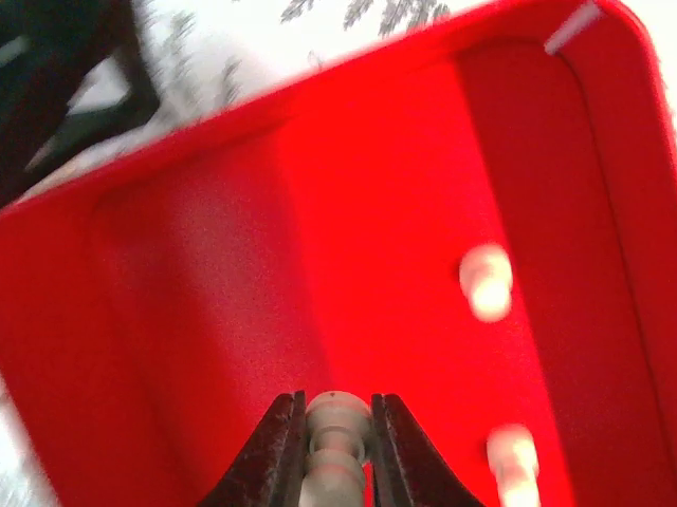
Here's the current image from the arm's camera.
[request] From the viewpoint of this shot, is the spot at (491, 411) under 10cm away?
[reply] no
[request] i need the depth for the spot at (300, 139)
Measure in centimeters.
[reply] 15.4cm
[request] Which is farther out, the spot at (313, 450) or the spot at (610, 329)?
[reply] the spot at (610, 329)
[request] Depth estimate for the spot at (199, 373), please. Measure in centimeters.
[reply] 18.7cm
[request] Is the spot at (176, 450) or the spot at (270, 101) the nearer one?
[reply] the spot at (270, 101)
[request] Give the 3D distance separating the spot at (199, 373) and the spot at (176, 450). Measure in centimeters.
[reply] 4.2cm
